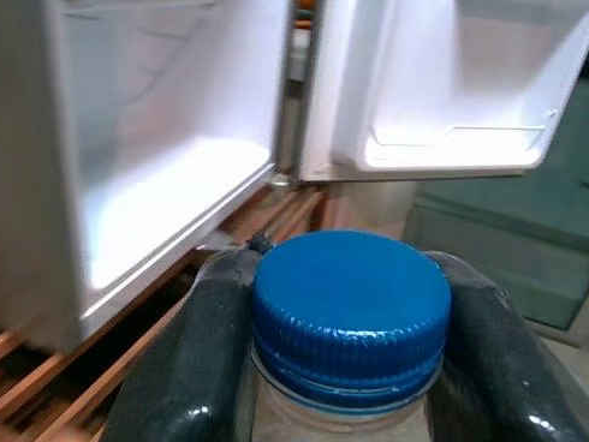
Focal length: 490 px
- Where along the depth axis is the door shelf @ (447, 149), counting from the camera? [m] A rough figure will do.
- I'd estimate 0.64 meters.
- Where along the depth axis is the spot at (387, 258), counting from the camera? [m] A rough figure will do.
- I'd estimate 0.08 meters.
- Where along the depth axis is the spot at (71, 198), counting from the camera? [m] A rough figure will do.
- I'd estimate 0.29 meters.
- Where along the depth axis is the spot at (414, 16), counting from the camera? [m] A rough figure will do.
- I'd estimate 0.57 meters.
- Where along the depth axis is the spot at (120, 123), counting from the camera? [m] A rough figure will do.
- I'd estimate 0.59 meters.
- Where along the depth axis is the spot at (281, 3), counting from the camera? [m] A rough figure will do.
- I'd estimate 0.54 meters.
